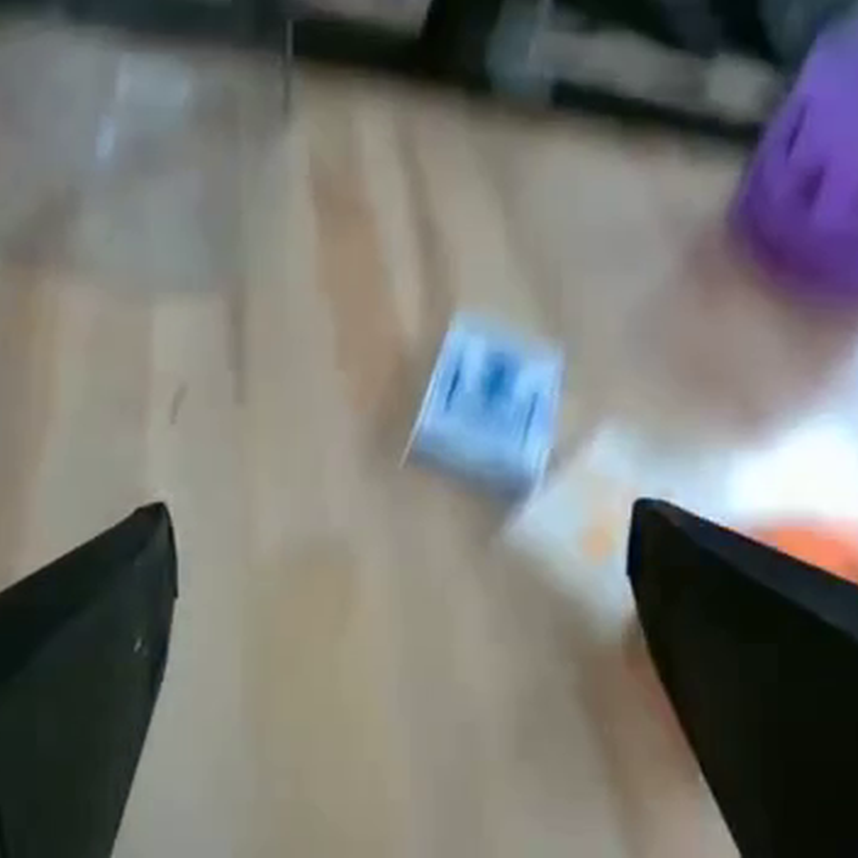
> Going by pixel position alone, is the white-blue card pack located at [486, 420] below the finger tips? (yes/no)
No.
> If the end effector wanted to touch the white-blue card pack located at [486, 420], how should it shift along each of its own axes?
Right by 0.057 m, down by 0.083 m and forward by 0.262 m.
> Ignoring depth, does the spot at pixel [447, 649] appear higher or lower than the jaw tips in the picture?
Lower.
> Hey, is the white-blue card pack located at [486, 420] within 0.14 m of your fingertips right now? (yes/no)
No.
